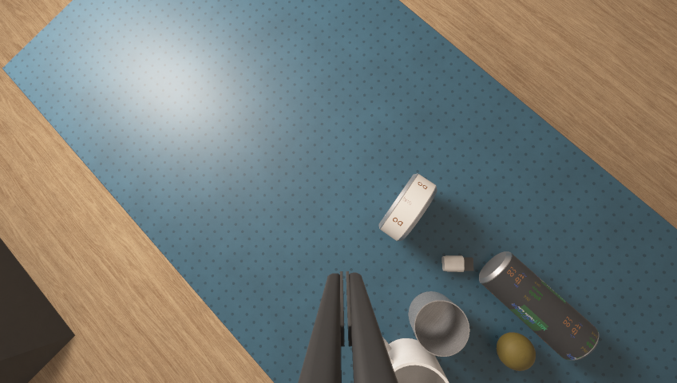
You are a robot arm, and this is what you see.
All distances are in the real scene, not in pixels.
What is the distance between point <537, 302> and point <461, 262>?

approximately 0.092m

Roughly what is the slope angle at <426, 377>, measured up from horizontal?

approximately 0°

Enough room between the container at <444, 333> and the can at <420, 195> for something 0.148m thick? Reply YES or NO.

NO

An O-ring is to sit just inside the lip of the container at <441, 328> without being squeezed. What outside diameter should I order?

approximately 0.060m

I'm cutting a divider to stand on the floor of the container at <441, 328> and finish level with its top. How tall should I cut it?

approximately 0.059m

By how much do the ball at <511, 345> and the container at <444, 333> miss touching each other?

approximately 0.049m

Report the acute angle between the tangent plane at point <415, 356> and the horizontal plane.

approximately 90°

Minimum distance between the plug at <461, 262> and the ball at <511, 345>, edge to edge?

approximately 0.083m

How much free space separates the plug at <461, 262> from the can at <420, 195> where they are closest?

approximately 0.058m

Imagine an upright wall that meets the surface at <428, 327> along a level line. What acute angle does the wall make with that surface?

approximately 90°

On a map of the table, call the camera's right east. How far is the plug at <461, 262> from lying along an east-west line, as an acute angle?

approximately 0°

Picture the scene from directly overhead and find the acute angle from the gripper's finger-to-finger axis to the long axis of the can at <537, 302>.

approximately 45°

